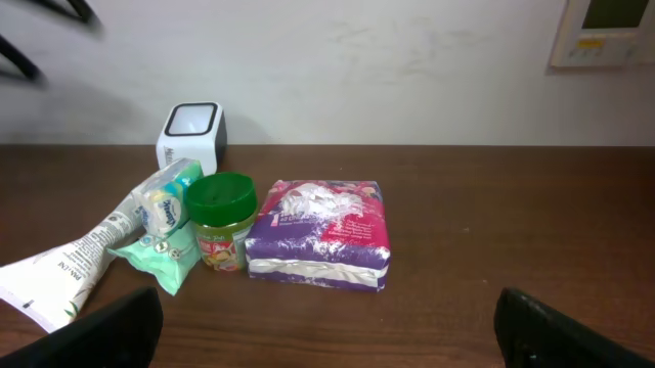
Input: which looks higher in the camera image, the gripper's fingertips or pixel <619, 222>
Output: pixel <619, 222>
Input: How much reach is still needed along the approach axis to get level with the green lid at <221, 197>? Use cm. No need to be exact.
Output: 20cm
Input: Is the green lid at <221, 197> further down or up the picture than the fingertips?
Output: up
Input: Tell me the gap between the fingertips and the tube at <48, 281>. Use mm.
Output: 300mm
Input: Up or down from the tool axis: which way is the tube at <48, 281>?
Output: down
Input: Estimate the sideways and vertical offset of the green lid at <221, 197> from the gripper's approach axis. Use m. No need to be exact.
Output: left: 0.10m, down: 0.07m
